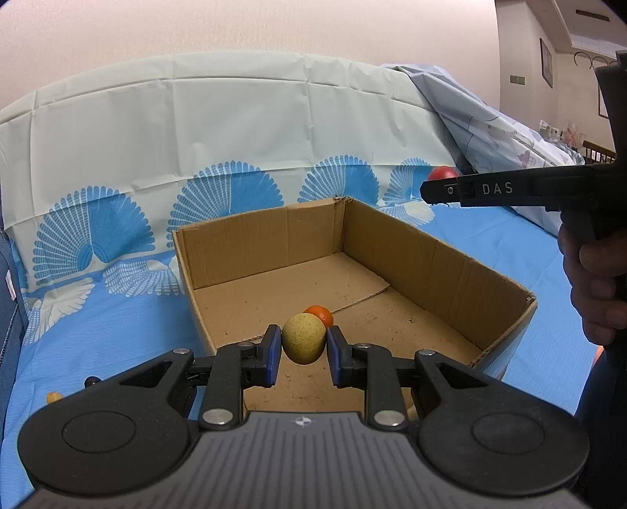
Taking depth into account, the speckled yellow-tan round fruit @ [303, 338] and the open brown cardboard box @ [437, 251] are 262 millimeters apart.
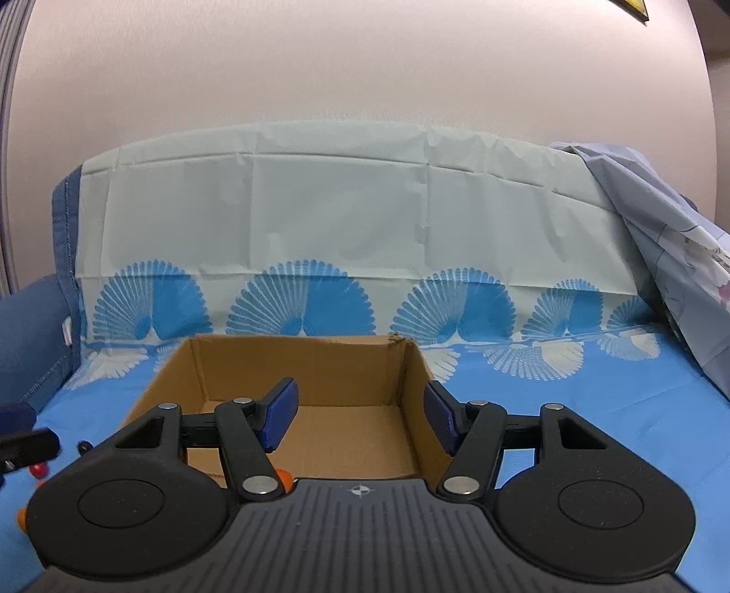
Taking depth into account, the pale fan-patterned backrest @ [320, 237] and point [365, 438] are 356 millimeters apart.
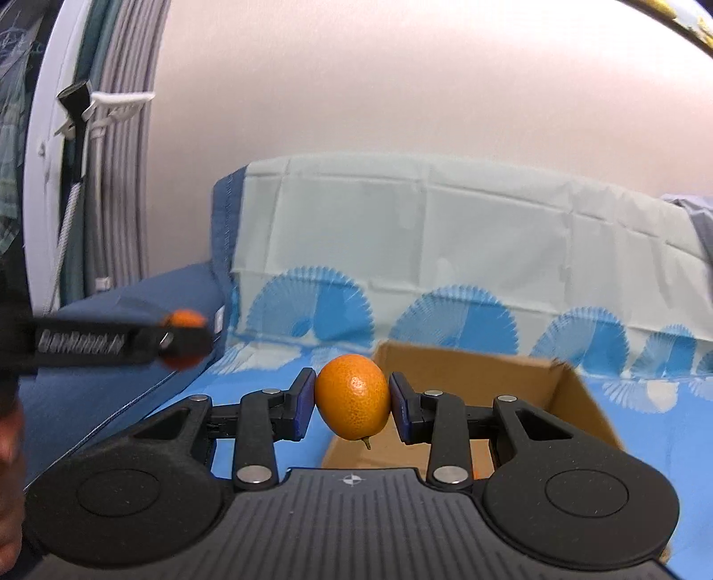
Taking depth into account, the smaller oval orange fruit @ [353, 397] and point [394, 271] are 543 millimeters apart.
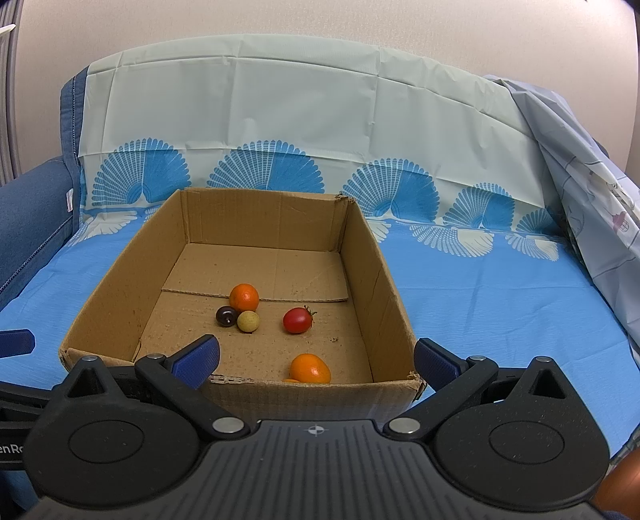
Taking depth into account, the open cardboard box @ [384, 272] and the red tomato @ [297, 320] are 118 millimeters apart.
